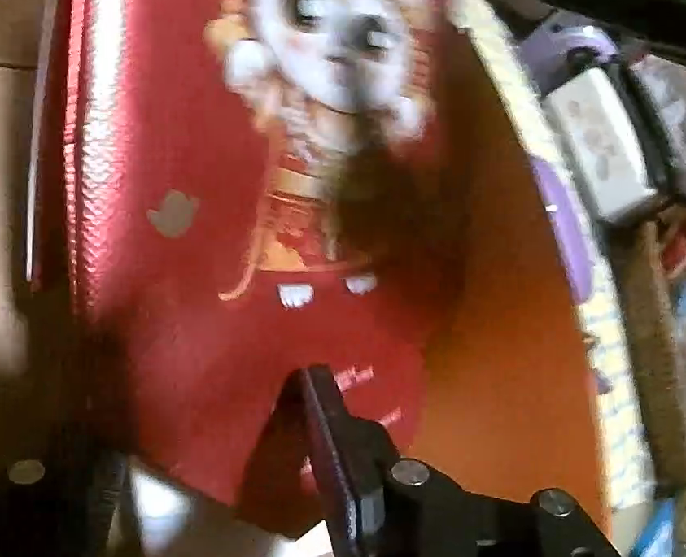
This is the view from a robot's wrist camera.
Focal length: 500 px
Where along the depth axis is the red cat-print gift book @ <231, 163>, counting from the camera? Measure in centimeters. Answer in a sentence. The red cat-print gift book @ <231, 163> appears at a camera distance of 10.6 cm.
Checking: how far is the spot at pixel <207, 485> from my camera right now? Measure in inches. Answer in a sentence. The spot at pixel <207, 485> lies at roughly 4.3 in from the camera.
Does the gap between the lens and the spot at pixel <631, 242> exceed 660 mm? no
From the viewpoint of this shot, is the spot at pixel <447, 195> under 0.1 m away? no
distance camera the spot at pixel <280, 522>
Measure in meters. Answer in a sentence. Along the camera's viewing axis, the spot at pixel <280, 522> is 0.128 m out.
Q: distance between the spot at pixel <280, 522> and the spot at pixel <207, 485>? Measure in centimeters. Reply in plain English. Straight-line distance, the spot at pixel <280, 522> to the spot at pixel <207, 485>: 3.0 cm.
